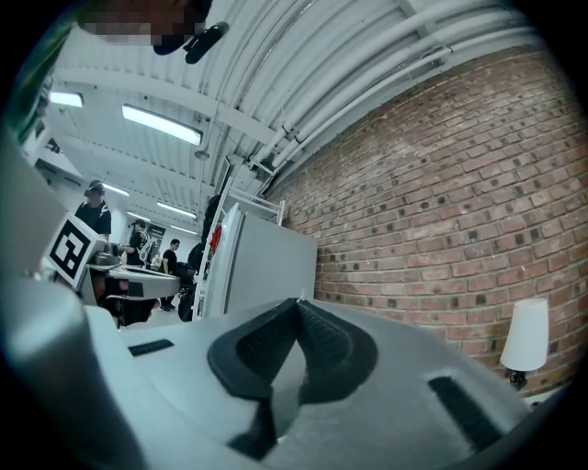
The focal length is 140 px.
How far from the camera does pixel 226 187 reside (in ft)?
3.718

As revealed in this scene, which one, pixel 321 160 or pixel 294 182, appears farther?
pixel 294 182

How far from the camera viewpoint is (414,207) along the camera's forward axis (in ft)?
1.717

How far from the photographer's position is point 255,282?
59.0 centimetres

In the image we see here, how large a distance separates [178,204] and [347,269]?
5.424 metres

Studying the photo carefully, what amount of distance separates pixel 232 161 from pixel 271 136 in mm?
706

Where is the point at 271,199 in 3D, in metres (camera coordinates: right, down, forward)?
(-0.377, -0.491, 2.059)

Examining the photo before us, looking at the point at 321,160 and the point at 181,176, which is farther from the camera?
the point at 181,176

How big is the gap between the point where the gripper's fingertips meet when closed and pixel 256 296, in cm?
55.5

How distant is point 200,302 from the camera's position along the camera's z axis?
0.828m

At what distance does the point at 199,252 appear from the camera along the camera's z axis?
36.08 inches

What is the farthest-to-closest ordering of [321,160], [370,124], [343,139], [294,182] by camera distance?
[294,182], [321,160], [343,139], [370,124]

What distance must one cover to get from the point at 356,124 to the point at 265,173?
1.398 metres

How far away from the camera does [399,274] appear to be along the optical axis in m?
0.513

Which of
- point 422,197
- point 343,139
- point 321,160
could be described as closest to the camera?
point 422,197

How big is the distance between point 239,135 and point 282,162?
2.798 feet

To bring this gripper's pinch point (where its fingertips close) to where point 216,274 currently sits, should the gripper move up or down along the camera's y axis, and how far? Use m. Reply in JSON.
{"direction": "down", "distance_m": 0.137}

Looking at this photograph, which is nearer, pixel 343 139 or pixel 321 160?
pixel 343 139

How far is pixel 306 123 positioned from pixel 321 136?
0.218 m

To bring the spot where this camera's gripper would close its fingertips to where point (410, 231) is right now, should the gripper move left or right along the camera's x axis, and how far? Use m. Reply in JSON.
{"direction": "right", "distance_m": 0.522}

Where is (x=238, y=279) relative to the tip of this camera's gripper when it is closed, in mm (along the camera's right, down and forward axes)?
(-239, 151, 439)

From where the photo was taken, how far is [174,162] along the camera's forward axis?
2094mm

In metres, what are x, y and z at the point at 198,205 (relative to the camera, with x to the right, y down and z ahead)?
(-3.047, -0.833, 3.772)

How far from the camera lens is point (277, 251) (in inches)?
27.43

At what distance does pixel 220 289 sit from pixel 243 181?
1.991 m

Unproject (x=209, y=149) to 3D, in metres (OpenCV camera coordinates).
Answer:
(-1.413, -1.356, 1.851)

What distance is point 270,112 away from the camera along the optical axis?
1.314m
